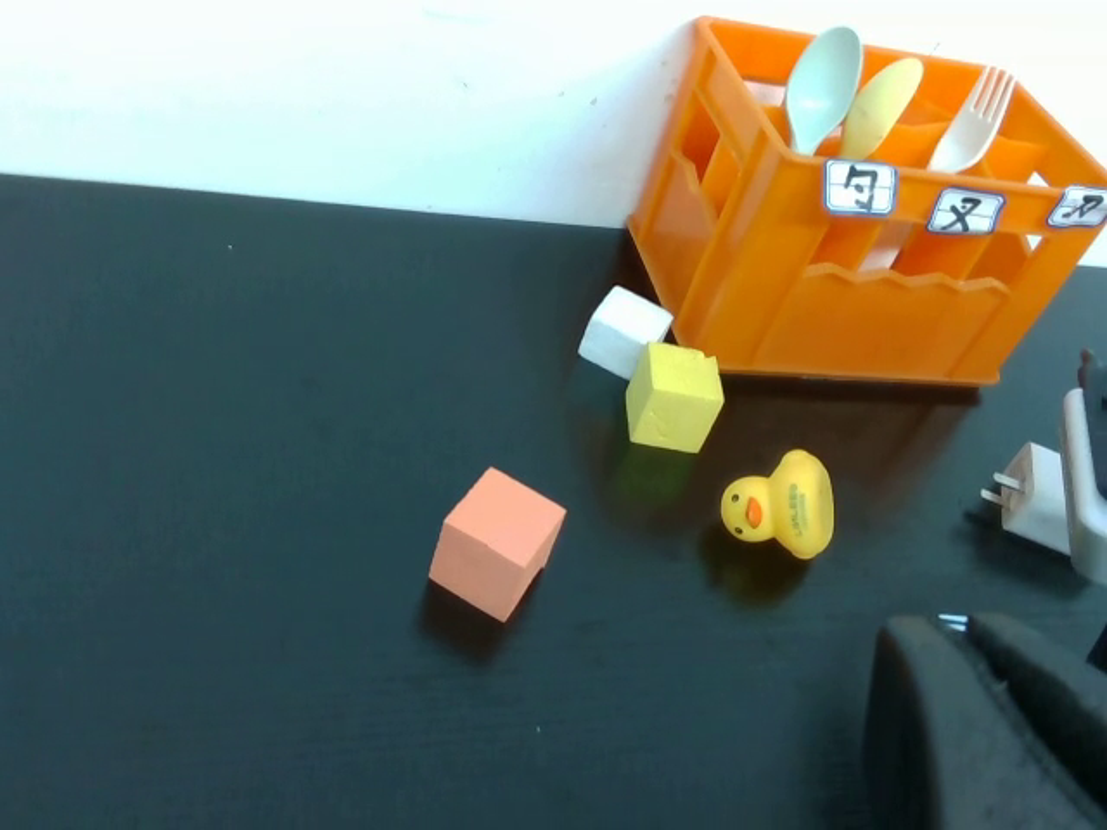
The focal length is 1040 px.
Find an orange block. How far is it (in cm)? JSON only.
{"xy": [497, 536], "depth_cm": 40.3}
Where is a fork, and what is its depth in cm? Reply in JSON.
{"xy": [971, 134], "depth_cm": 56.4}
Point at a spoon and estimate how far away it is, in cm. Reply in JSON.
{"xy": [824, 78], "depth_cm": 53.5}
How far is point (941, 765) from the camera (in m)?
0.083
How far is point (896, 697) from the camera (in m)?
0.102
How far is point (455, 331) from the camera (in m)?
0.553
